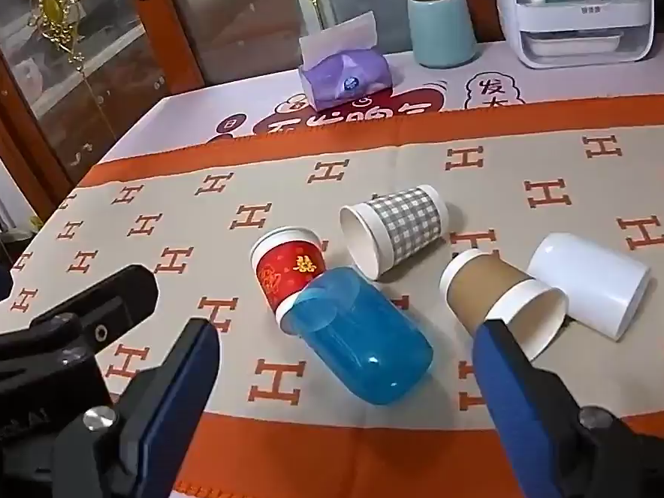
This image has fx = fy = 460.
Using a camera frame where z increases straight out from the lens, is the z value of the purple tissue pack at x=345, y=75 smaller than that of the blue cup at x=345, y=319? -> No.
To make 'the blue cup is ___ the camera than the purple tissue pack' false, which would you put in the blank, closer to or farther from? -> Farther from.
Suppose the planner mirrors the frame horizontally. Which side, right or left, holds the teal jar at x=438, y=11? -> Left.
